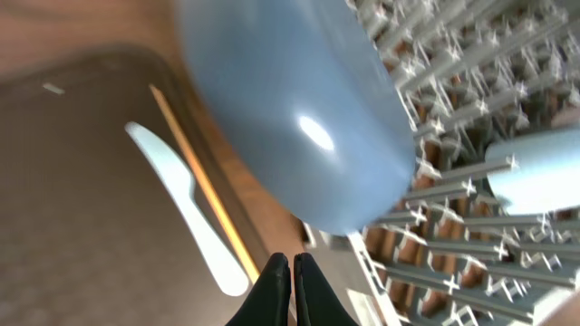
farther from camera: point (517, 106) or point (87, 197)? Reply in plain English.
Probably point (517, 106).
Camera-to-point (125, 251) range? (Unit: centimeters) Reply in plain English.
Maybe 23.9 cm.
Answer this for the image: point (101, 236) closer to the camera than point (306, 305)?
no
Which one is closer up, point (146, 268) or point (563, 27)? Reply in plain English.
Point (146, 268), by the look of it.
